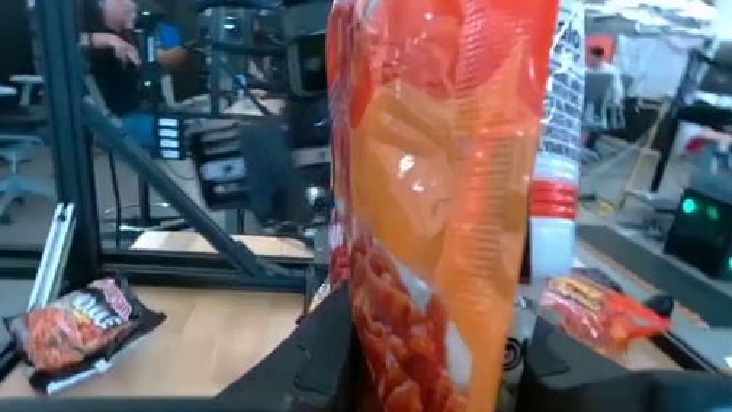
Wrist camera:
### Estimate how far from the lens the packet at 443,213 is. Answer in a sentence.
The z-distance from the camera to the packet at 443,213 is 0.07 m.

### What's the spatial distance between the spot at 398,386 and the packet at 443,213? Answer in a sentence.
The segment joining the spot at 398,386 and the packet at 443,213 has a length of 0.03 m.

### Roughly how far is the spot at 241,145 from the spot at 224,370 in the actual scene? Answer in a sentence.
distance from the spot at 241,145 to the spot at 224,370 is roughly 0.27 m

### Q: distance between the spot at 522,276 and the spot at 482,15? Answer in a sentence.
From the spot at 522,276 to the spot at 482,15 it is 0.04 m.

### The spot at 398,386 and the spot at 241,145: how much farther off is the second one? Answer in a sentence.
Relative to the camera, the spot at 241,145 is deeper than the spot at 398,386 by 0.21 m.

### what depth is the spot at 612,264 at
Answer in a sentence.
The z-distance from the camera to the spot at 612,264 is 2.95 m.

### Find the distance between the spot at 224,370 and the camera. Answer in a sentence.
Seen from the camera, the spot at 224,370 lies at a depth of 0.46 m.

